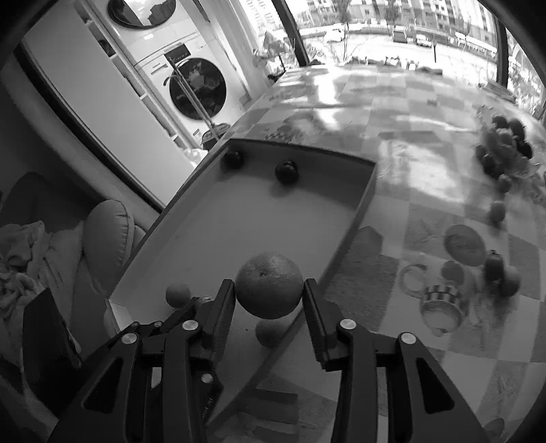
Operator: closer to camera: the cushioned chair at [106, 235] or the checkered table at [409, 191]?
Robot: the checkered table
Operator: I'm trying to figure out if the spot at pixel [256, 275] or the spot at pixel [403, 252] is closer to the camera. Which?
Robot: the spot at pixel [256, 275]
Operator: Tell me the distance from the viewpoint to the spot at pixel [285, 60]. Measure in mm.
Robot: 1288 mm
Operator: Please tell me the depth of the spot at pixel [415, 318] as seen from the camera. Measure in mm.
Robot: 122 mm
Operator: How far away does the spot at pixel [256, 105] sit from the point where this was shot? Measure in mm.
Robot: 402 mm
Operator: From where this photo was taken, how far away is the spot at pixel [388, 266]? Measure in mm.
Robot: 152 mm
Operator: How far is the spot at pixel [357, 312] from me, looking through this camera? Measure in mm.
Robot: 144 mm
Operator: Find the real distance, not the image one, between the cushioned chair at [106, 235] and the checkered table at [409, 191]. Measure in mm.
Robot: 746 mm
